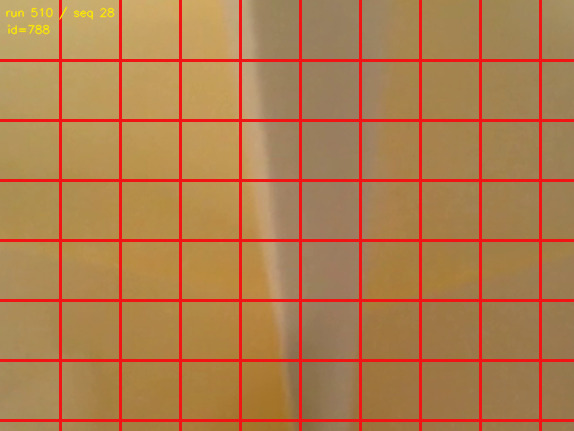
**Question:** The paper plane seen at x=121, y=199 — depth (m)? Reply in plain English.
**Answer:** Maybe 0.067m.

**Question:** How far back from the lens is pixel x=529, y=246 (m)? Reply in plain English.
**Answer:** That's 0.065m.

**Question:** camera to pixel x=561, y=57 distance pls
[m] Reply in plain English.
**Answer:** Maybe 0.069m.

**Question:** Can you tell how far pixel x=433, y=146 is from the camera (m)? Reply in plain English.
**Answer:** Looks like 0.068m.

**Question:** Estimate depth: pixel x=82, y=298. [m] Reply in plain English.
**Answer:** I'd say 0.067m.

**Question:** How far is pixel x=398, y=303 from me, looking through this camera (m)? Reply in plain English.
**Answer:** I'd say 0.065m.

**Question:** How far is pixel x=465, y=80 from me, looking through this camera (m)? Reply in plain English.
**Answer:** I'd say 0.069m.

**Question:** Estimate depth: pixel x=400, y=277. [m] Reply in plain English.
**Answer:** About 0.065m from the camera.

